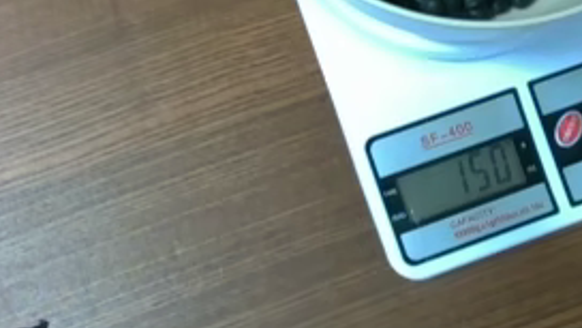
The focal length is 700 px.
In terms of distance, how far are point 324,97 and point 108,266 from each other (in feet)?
0.39

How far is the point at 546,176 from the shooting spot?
0.28 m

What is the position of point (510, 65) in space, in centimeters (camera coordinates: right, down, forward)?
(9.2, -4.1, 28.0)

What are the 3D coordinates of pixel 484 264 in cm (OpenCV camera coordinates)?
(8.4, 4.4, 29.5)

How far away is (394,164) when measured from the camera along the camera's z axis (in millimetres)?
284

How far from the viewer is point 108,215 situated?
1.044 ft

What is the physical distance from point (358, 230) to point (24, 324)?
0.15 m

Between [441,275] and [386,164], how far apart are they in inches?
2.19

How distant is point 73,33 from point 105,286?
0.11 metres

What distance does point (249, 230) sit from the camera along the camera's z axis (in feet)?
1.02

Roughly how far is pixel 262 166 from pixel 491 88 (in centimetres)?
10.5

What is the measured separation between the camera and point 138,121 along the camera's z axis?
1.057 feet

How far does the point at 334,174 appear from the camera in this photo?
0.31 meters

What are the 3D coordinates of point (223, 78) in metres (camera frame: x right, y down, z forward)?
(-0.029, -0.039, 0.320)

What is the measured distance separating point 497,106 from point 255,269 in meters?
0.12

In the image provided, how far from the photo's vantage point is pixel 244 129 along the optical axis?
315 mm

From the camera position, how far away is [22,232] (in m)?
0.32

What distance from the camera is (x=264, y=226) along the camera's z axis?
309mm
